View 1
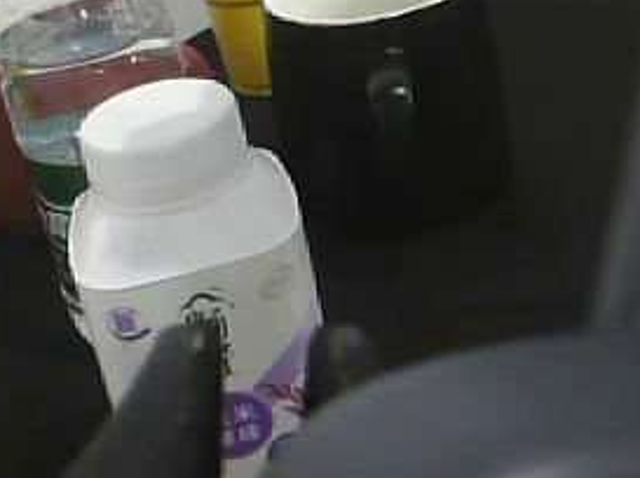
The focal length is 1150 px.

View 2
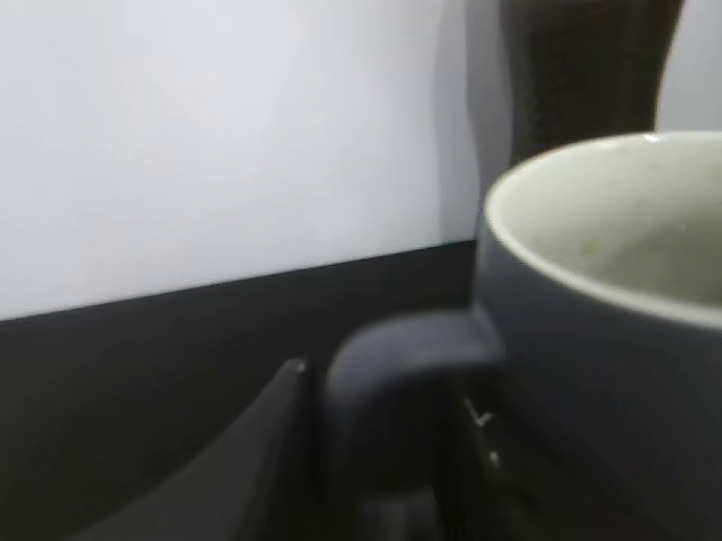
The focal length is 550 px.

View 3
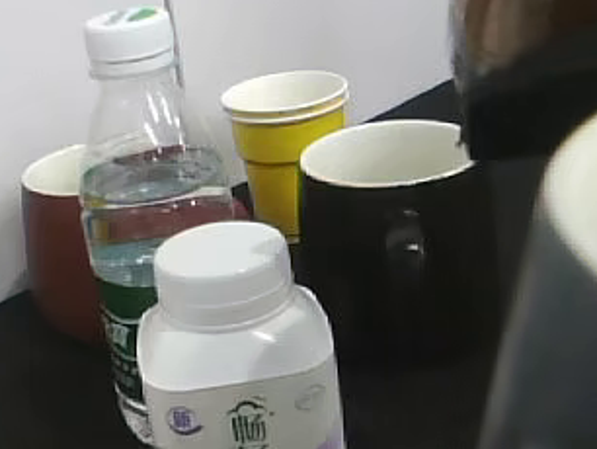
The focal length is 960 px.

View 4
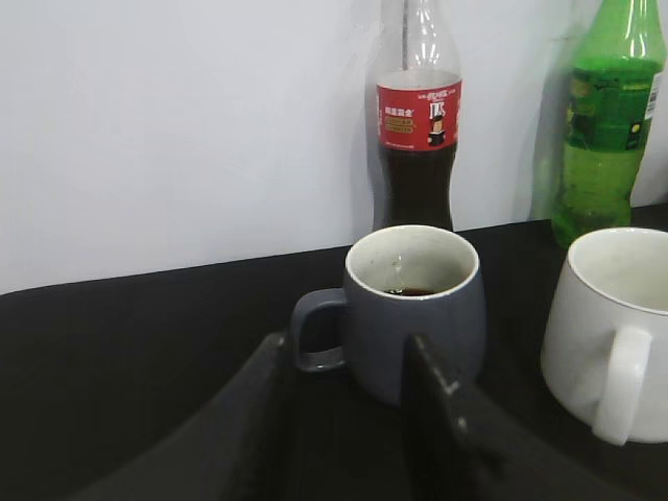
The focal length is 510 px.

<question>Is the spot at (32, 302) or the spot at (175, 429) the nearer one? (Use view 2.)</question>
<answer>spot at (175, 429)</answer>
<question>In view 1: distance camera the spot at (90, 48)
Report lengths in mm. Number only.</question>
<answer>356</answer>
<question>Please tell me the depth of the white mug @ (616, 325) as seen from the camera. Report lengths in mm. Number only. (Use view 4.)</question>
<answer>263</answer>
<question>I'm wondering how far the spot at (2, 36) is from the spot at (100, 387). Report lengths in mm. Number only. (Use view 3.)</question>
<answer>211</answer>
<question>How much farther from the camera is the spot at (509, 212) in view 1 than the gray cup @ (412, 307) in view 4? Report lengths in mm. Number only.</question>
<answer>165</answer>
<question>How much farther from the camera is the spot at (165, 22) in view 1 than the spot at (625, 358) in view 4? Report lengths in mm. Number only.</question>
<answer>133</answer>
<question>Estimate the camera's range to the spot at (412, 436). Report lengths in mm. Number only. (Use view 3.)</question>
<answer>388</answer>
